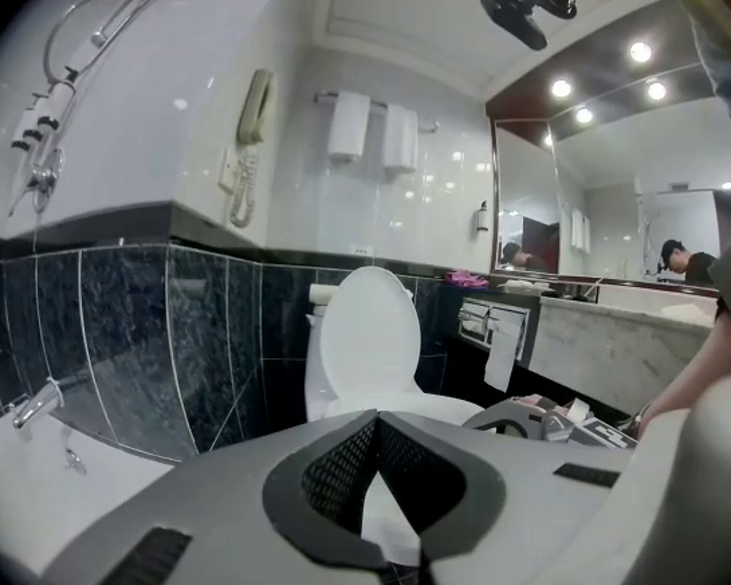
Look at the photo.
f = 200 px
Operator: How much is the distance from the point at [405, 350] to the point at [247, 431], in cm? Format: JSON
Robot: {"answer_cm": 62}
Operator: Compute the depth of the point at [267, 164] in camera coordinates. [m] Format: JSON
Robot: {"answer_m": 0.66}
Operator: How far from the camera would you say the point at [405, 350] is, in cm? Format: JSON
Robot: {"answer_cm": 71}
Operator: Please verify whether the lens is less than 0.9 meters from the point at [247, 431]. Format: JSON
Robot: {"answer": true}
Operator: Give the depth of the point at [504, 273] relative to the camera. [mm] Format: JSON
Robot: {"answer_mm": 1012}
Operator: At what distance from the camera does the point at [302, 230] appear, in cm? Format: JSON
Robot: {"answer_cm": 82}
